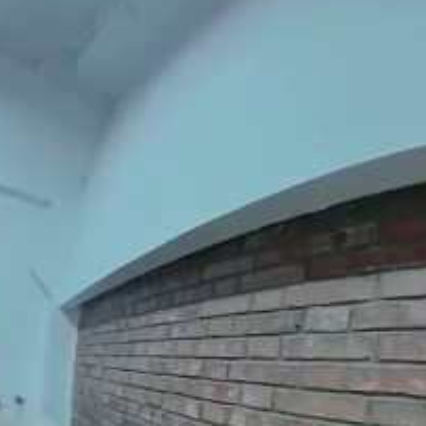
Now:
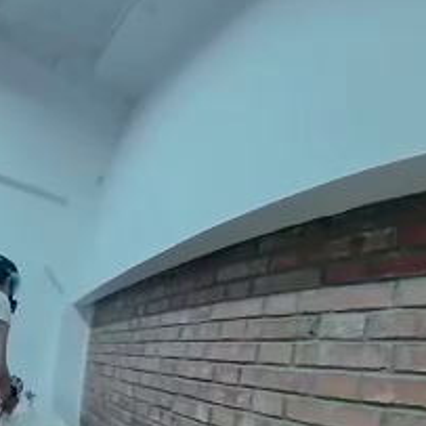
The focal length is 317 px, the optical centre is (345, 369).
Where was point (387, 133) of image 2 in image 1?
[365, 131]
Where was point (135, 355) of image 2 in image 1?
[124, 356]
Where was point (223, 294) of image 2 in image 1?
[210, 292]
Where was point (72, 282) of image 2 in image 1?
[58, 285]
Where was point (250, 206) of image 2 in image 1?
[235, 205]
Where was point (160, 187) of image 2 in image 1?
[144, 188]
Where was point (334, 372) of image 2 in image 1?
[320, 364]
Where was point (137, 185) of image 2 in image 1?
[121, 186]
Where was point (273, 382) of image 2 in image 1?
[261, 376]
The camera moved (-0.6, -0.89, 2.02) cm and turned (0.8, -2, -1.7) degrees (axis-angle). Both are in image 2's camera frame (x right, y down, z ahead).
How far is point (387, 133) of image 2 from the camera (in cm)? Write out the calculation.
In image 1: (365, 131)
Lens distortion: too large to triangulate
Estimated depth ≈ 44.0 cm
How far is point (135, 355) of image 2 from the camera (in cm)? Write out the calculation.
In image 1: (124, 356)
Lens distortion: too large to triangulate
Estimated depth ≈ 119.0 cm
